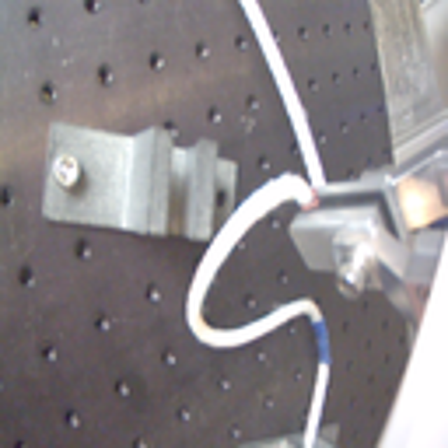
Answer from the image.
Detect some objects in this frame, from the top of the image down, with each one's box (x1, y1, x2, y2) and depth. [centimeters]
- gray metal bracket: [42, 122, 238, 242], 12.9 cm
- silver screw: [52, 154, 80, 189], 12.8 cm

